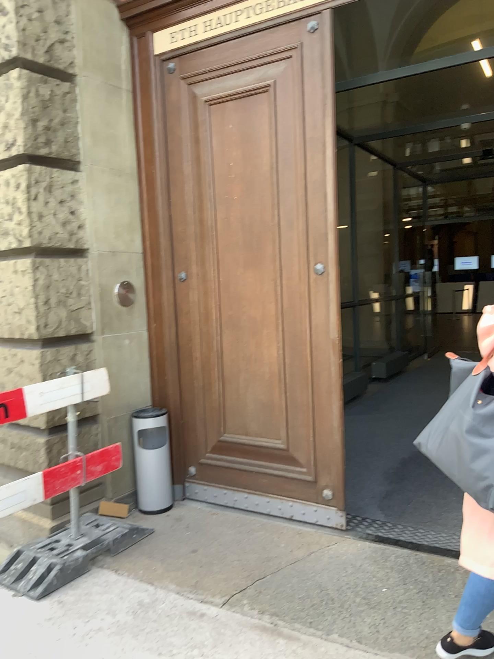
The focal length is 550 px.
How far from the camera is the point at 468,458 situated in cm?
137

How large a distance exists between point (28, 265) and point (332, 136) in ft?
6.00

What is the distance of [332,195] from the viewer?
2947 mm

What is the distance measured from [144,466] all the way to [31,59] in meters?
2.39

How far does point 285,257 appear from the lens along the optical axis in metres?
3.11

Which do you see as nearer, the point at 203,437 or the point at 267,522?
the point at 267,522

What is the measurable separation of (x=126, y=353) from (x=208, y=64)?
1.82 m

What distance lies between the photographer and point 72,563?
9.14ft

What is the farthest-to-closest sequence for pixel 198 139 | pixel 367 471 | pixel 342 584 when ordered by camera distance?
pixel 367 471, pixel 198 139, pixel 342 584

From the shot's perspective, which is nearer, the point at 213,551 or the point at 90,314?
the point at 213,551

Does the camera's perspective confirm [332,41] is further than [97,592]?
Yes

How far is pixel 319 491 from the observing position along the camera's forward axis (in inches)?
124

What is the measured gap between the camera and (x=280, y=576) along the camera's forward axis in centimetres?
263

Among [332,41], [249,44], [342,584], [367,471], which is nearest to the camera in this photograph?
[342,584]

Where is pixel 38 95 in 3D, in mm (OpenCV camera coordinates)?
(-1158, -1284, 3039)

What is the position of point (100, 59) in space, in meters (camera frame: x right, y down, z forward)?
(-0.90, -1.63, 3.34)

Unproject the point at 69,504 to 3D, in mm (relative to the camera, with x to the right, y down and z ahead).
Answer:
(-967, 958, 2977)

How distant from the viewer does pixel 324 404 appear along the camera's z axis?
3.06 meters

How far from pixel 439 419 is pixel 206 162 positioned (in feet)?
7.73

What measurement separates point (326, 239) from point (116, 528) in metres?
1.99

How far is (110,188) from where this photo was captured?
11.2ft

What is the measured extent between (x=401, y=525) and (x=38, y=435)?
2171mm

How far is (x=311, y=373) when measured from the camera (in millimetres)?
3090
